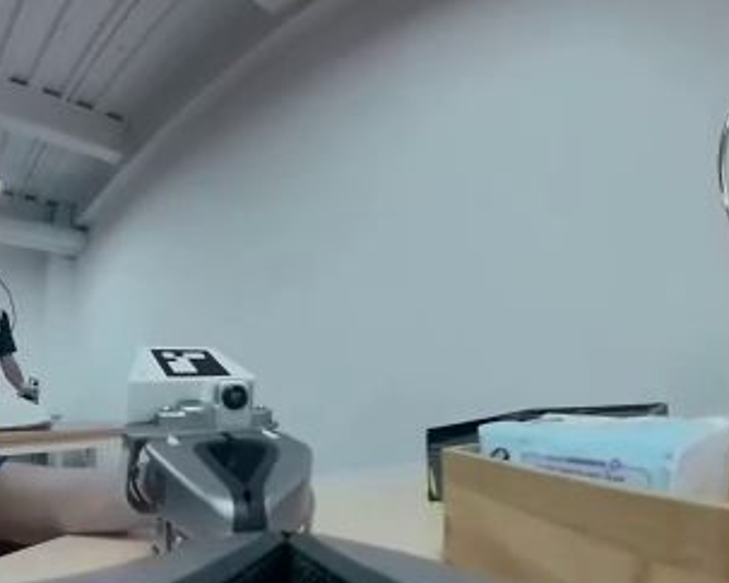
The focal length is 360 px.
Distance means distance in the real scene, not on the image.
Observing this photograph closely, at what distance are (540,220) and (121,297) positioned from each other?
2610mm

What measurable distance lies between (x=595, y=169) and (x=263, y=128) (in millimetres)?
1439

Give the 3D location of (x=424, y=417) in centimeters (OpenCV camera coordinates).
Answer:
(20.3, 39.8, 113.4)

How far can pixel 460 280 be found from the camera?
1162mm

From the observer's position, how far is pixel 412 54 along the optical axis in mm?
1383

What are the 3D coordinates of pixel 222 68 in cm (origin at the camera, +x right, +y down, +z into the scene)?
(-75.3, -131.8, 189.0)

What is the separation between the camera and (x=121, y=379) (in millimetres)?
2161

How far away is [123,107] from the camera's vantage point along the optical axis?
233.3 cm

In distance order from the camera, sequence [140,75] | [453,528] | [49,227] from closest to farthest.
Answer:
[453,528], [140,75], [49,227]

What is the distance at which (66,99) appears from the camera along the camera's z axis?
204.6 cm

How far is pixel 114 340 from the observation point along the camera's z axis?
2.278 metres

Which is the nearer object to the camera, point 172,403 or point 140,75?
point 172,403

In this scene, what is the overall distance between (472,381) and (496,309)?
0.226 meters

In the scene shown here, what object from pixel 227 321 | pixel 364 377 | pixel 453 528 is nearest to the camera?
pixel 453 528

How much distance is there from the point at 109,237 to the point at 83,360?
3.785ft

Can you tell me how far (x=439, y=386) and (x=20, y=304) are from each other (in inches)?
159.83

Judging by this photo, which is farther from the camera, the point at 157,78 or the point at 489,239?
the point at 157,78

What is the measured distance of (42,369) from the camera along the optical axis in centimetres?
275.0

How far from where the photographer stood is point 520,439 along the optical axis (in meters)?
0.198

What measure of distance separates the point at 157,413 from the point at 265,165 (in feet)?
5.492

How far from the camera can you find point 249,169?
5.751 feet

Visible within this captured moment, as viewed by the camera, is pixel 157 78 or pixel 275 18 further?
pixel 157 78

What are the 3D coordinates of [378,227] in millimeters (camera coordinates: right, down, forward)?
(54, -229, 1337)
